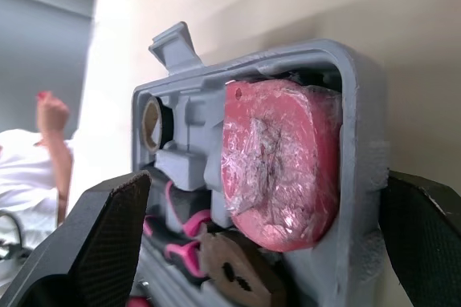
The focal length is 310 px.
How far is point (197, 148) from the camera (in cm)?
16.6
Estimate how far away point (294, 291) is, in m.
0.111
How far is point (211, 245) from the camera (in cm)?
14.0
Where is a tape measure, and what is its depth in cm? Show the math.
Position in the image: (282, 163)
Edge pixels: (277, 251), (282, 79)
Span in pixels = √((282 − 277)² + (251 − 79)²) = 172 px
True span ≈ 5.2 cm
Distance = focal length × true span / span in pixels = 310 × 5.2 / 172 = 9.4 cm
